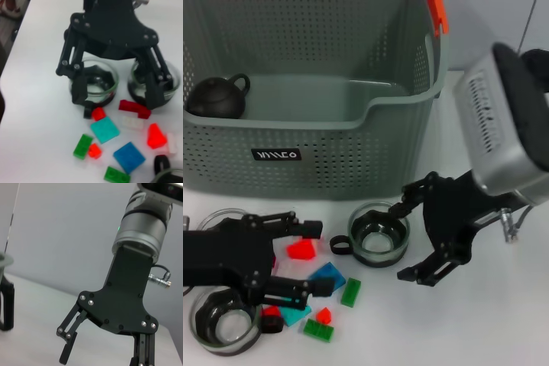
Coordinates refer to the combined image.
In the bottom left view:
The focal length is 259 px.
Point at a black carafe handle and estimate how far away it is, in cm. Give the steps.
Position in the image: (4, 304)
Edges: (1, 330), (8, 281)
Span in pixels = √((8 − 1)² + (330 − 281)²) = 49 px
Real span ≈ 9.3 cm
Depth = focal length × real span / span in pixels = 259 × 9.3 / 49 = 49.2 cm
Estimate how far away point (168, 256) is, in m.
0.810
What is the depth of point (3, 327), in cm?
47.3
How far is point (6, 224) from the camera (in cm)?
83.9
